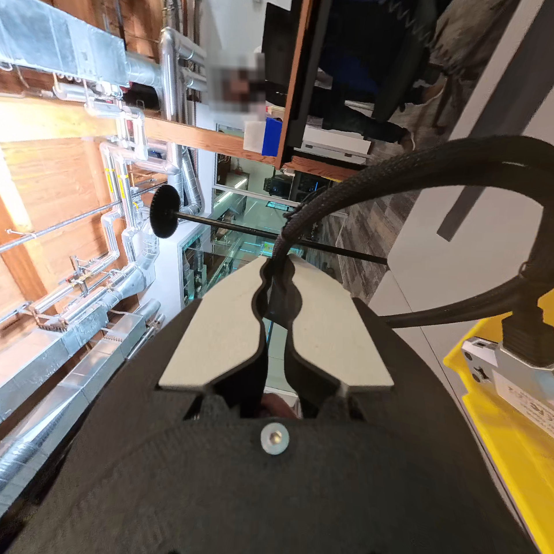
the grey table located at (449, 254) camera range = 39.4 cm
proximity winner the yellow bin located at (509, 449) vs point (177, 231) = the yellow bin located at (509, 449)
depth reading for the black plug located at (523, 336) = 13.8 cm
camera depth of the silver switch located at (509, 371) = 15.8 cm
